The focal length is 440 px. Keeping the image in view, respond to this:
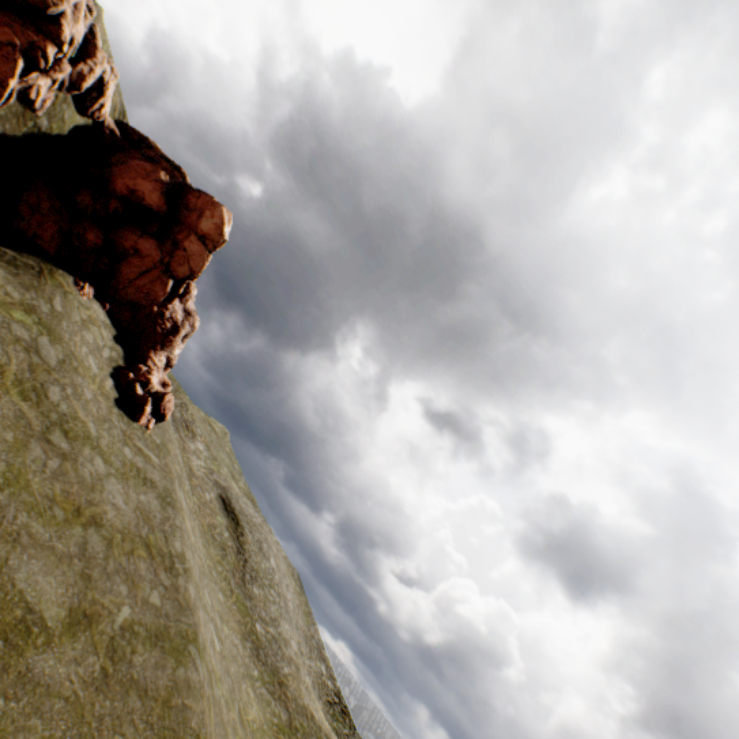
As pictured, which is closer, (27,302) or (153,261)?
(27,302)

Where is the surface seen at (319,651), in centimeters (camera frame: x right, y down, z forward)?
(-624, 3401, 5221)

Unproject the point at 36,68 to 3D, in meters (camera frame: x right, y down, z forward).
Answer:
(-11.58, -10.39, 15.31)

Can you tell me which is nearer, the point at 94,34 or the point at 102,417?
the point at 102,417

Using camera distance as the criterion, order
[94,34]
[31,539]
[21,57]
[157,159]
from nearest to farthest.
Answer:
[31,539] < [21,57] < [94,34] < [157,159]

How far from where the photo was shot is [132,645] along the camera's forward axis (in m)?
12.9

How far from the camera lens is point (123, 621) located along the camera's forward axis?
13089 mm

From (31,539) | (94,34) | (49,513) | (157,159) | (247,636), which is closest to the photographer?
(31,539)

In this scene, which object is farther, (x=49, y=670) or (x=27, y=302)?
(x=27, y=302)

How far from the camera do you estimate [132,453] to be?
60.0 ft

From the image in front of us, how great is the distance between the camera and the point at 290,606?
47583 mm

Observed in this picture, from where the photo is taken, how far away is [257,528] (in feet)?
147

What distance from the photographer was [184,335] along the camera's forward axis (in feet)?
85.9

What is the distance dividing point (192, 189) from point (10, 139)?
9311 mm

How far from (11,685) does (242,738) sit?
13.8m

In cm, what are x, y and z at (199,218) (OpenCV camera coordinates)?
(-920, -809, 2357)

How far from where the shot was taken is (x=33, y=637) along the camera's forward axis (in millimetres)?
10226

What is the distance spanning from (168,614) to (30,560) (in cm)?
564

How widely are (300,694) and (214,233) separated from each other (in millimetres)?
31007

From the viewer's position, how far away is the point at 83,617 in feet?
38.9

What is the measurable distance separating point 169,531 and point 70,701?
25.9 ft

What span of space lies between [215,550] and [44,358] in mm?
24153

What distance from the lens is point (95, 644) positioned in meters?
11.8
